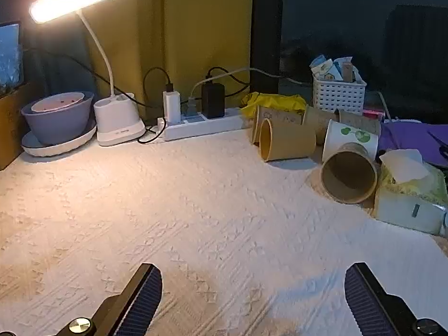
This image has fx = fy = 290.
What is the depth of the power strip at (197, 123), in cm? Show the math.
Actual span: about 16.0 cm
Edges: (164, 129), (243, 117)
Span in the image = sqrt((243 - 164)^2 + (129 - 117)^2) = 80 px
Depth = focal length * actual span / span in the image = 290 * 16.0 / 80 = 58.0 cm
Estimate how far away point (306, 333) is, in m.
0.218
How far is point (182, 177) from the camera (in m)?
0.428
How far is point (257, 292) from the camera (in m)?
0.256
